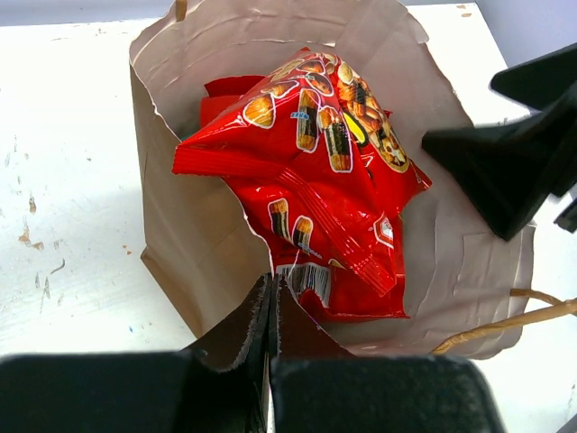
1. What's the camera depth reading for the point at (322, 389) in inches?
~1.3 in
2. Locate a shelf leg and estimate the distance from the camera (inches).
Not visible
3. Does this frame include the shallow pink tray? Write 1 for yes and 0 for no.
0
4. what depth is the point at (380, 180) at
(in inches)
~6.7 in
